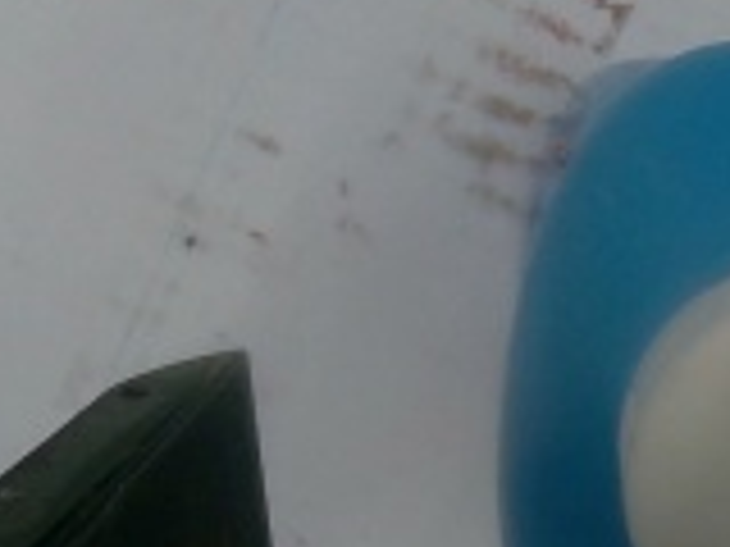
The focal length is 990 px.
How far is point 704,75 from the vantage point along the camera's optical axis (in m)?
0.094

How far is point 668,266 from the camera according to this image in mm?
84

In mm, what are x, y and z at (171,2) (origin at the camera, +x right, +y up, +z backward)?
(-45, 65, -261)

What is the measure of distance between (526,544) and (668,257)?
0.037 m

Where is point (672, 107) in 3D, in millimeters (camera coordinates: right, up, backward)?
(29, 16, -92)

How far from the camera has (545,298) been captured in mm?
98

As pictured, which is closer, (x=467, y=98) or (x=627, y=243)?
(x=627, y=243)

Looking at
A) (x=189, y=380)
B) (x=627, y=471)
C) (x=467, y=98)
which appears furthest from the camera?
(x=467, y=98)

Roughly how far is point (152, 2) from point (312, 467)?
12.4 cm

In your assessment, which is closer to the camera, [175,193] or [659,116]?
[659,116]

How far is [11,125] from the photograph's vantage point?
0.272 meters

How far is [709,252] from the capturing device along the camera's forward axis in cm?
8.2

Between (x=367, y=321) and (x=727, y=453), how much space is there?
20.2cm

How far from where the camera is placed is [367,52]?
0.835 ft

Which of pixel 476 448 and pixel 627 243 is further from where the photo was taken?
pixel 476 448

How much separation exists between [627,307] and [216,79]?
19.1cm

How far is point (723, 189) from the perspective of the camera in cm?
8.5

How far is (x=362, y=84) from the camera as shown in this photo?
0.839 feet

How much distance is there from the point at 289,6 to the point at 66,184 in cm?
7.2

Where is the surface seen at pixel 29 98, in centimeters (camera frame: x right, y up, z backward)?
(-8.0, 4.3, -27.0)

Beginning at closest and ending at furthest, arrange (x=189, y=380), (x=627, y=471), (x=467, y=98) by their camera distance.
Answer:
(x=627, y=471) → (x=189, y=380) → (x=467, y=98)

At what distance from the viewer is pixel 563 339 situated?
0.093m

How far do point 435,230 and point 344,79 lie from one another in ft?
0.142
